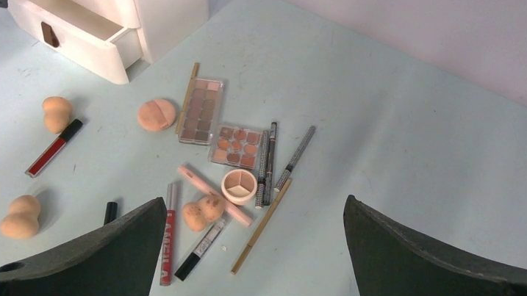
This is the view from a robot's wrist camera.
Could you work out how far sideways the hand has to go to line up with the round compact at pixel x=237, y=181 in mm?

left: 24

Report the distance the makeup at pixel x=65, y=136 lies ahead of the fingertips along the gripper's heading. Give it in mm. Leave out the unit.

246

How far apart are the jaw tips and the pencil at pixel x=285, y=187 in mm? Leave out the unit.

304

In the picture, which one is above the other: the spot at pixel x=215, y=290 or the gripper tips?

the gripper tips

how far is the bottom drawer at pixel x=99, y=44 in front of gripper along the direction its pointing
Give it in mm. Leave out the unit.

358

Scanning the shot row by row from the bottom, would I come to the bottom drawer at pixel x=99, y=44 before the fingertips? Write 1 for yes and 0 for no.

0

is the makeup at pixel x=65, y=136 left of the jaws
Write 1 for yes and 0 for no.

1

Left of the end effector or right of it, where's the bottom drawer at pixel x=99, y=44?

left

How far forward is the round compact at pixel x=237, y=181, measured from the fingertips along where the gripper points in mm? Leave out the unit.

183

